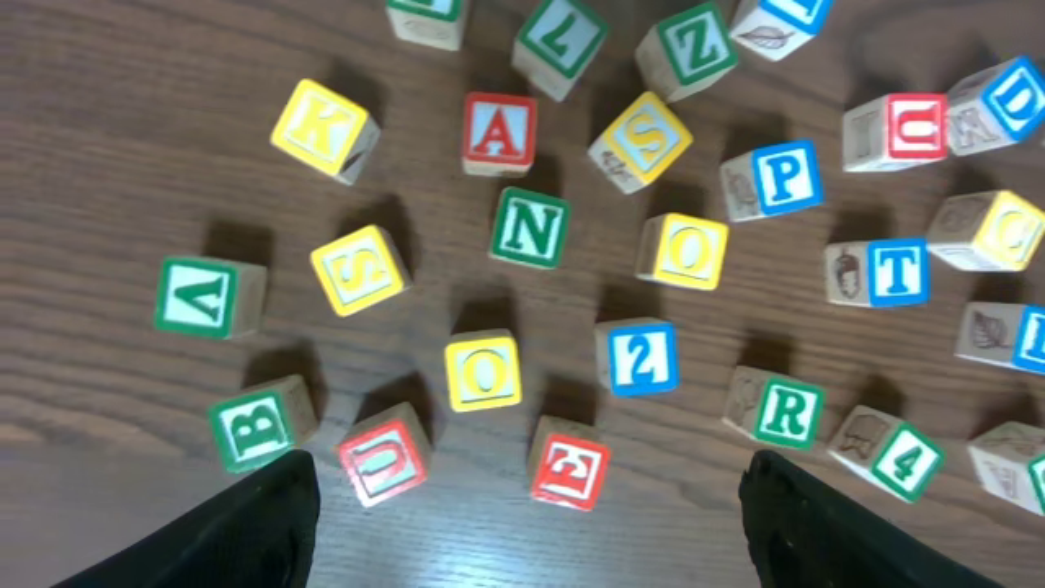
Question: On the horizontal interval spanning the centers of the green block @ (792,399) and the green-edged cube @ (531,222), which end, right or left, is the green-edged cube @ (531,222) at?
A. left B. right
Answer: A. left

Question: Packing a shelf left to right in the order shown in the photo, does the green-edged cube @ (531,222) go in before or after the yellow block @ (320,123)?
A. before B. after
Answer: B. after

Question: Sorting the green-edged cube @ (531,222) and the green block @ (792,399) by pixel row counted from the top, smallest first, which ends up first in the list: the green block @ (792,399) or the green-edged cube @ (531,222)?
A. the green-edged cube B. the green block
Answer: A. the green-edged cube

Question: Placing cropped thumbnails of the yellow block @ (320,123) and the green block @ (792,399) side by side in their original left-to-right order, which would be at the right end, the green block @ (792,399) or the yellow block @ (320,123)?
A. the yellow block B. the green block
Answer: B. the green block

